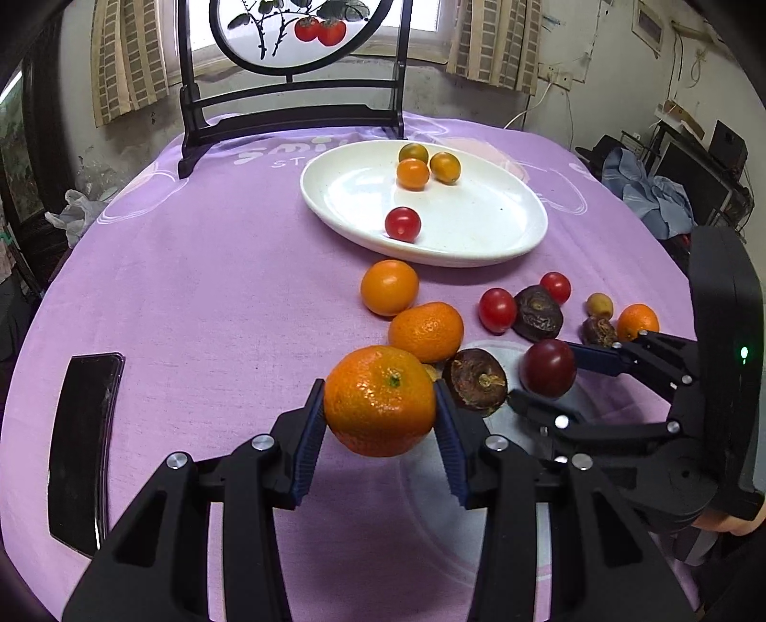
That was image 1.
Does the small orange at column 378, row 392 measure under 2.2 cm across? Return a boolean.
False
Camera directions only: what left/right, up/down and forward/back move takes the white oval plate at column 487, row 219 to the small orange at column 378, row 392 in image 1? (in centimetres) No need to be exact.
Left by 12 cm, down by 13 cm and back by 19 cm.
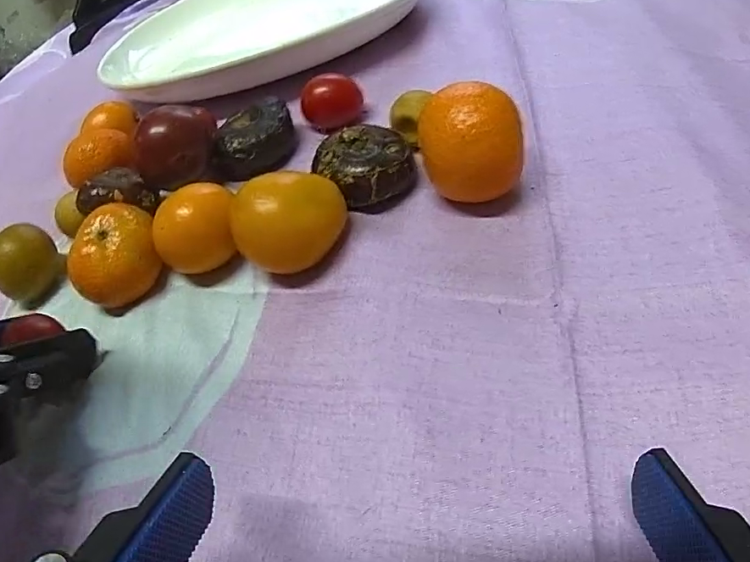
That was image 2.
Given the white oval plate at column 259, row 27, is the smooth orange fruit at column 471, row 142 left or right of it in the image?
Right.
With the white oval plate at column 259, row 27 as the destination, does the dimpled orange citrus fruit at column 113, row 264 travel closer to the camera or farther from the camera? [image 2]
Farther.
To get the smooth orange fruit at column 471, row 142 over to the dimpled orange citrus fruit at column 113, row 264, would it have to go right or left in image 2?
Left.
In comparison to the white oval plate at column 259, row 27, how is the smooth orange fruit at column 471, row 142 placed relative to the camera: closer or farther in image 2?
Closer.
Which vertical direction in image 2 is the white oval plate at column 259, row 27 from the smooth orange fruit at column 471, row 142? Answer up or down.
Up.
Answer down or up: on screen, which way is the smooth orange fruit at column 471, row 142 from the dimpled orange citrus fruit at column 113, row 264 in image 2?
Up.
